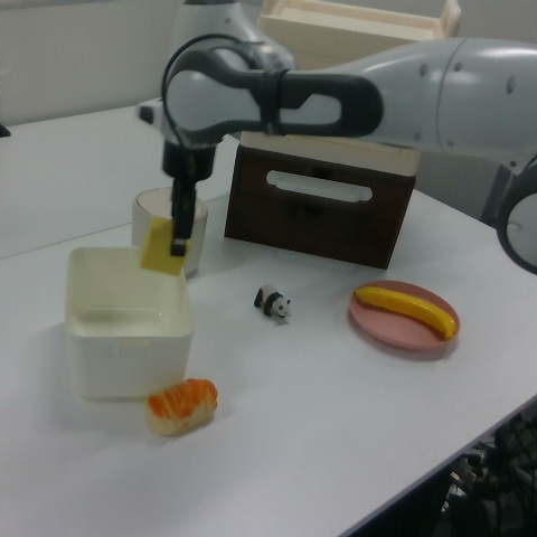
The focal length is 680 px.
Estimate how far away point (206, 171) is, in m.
0.950
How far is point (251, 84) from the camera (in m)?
0.714
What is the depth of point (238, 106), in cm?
73.0
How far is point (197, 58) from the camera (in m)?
0.751
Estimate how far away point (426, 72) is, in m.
0.642
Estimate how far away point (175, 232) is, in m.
0.967
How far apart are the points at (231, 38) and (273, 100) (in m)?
0.164
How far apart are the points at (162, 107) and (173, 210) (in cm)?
14.9
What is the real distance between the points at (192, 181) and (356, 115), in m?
0.323
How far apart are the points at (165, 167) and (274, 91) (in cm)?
28.6
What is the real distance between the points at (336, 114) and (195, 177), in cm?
30.4
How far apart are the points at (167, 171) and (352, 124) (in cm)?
34.0
